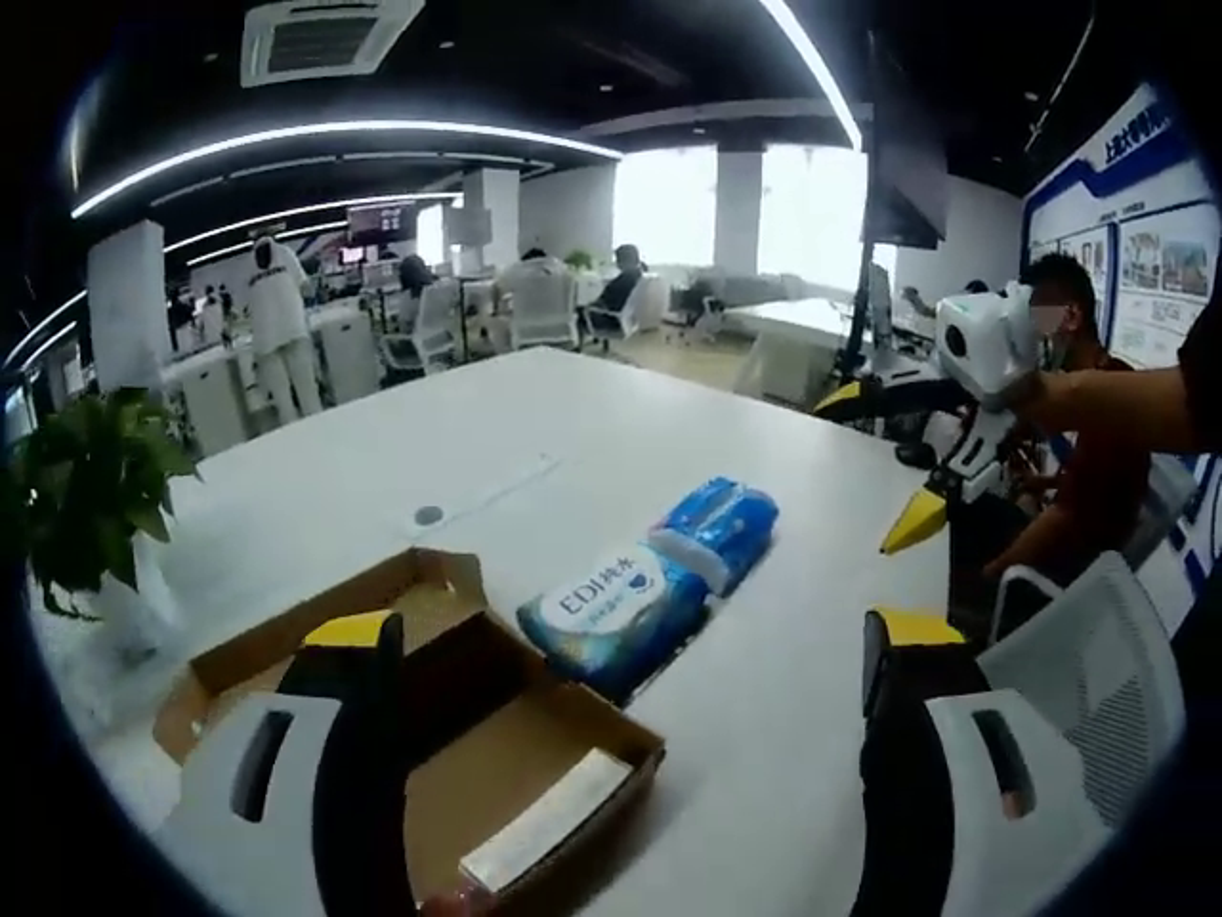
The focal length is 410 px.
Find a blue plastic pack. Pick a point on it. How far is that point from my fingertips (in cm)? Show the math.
Where the fingertips would meet: pixel (620, 597), depth ≈ 12.4 cm
Blue plastic pack: pixel (718, 530), depth ≈ 39.5 cm
Ahead = object depth - fingertip depth = 39.5 - 12.4 = 27.1 cm
Right of the fingertips ≈ 9.4 cm
Down from the fingertips ≈ 3.8 cm
Total distance = sqrt(ahead^2 + right^2 + down^2) = sqrt(27.1^2 + 9.4^2 + 3.8^2) = 28.9 cm
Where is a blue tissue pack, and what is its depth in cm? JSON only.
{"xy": [613, 625], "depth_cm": 27.6}
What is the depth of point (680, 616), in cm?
32.5
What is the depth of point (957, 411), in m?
0.240
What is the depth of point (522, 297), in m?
2.745
